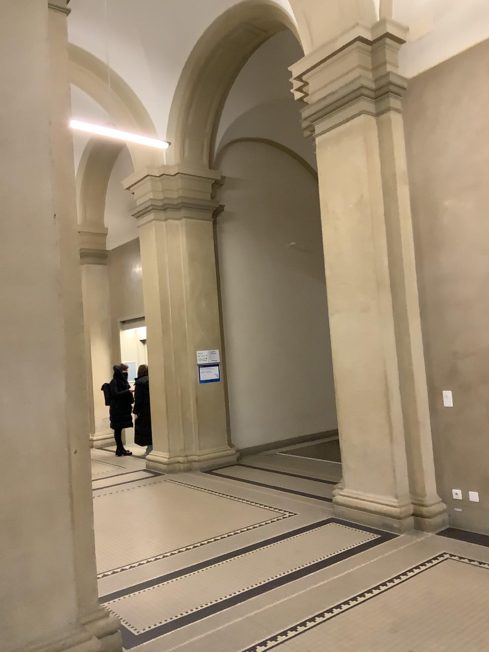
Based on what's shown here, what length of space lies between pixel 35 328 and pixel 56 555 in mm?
1229

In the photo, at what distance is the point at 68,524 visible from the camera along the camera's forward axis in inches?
118

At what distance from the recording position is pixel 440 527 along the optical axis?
470 cm

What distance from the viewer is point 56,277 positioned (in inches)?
120

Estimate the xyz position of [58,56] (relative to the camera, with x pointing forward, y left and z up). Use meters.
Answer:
(3.21, 1.10, 1.56)

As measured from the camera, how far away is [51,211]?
3137 millimetres

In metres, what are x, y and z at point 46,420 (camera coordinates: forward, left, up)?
(2.93, 1.07, -0.55)

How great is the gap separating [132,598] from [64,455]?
4.72 feet

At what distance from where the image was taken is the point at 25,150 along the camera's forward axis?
3.02m

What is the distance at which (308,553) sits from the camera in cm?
438

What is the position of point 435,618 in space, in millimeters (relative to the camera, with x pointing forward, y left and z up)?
(3266, -1160, -1811)

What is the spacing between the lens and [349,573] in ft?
13.0

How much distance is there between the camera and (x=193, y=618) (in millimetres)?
3418

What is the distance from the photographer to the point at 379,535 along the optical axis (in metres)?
4.66
